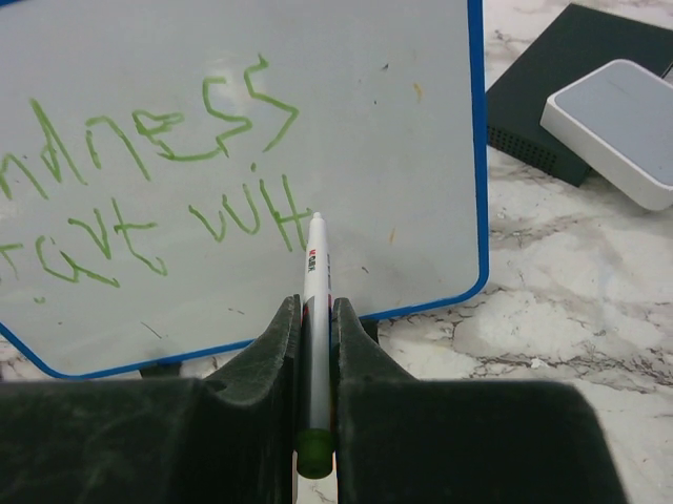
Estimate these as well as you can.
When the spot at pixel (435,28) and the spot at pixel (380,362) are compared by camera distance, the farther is the spot at pixel (435,28).
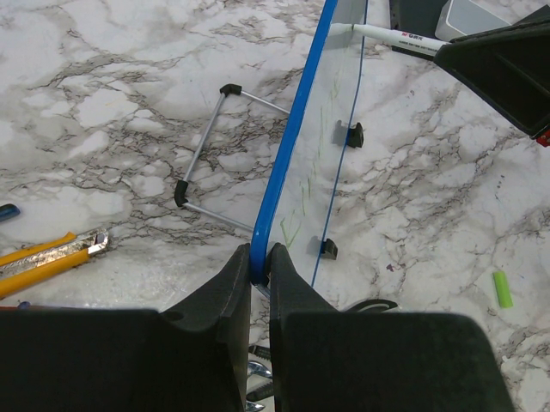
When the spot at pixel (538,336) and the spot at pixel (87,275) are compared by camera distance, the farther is the spot at pixel (538,336).
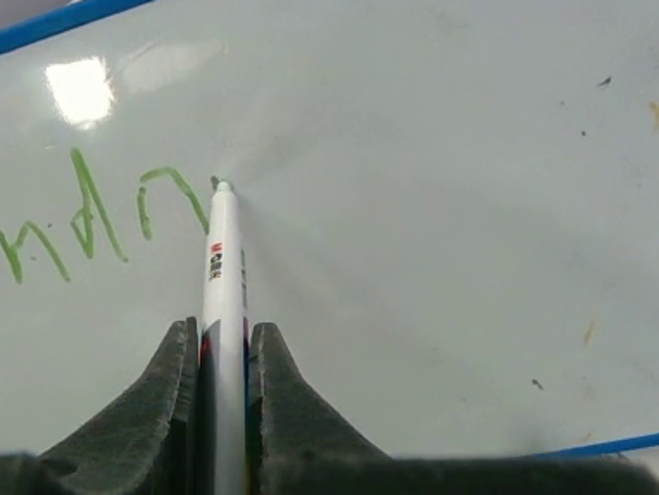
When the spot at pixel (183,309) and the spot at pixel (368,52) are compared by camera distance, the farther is the spot at pixel (183,309).
